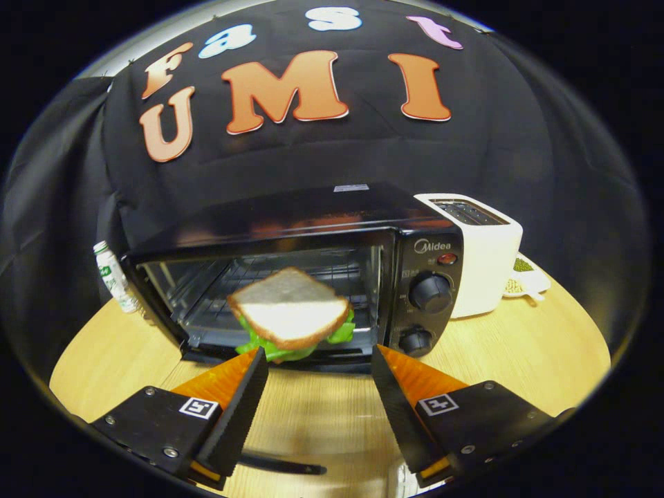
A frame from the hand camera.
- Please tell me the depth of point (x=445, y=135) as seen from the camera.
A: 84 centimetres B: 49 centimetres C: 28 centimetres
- B
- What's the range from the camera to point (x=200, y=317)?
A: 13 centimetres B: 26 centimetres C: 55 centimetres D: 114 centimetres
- B
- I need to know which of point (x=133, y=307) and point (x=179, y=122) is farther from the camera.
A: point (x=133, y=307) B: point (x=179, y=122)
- B
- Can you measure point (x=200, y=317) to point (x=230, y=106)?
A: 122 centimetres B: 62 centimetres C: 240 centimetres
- B
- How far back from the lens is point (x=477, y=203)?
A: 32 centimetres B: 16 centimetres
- A
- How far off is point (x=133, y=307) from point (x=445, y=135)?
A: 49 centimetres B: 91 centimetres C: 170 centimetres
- B
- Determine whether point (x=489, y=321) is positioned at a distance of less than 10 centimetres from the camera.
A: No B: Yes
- A
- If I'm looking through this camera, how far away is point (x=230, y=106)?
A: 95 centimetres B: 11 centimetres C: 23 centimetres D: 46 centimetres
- D
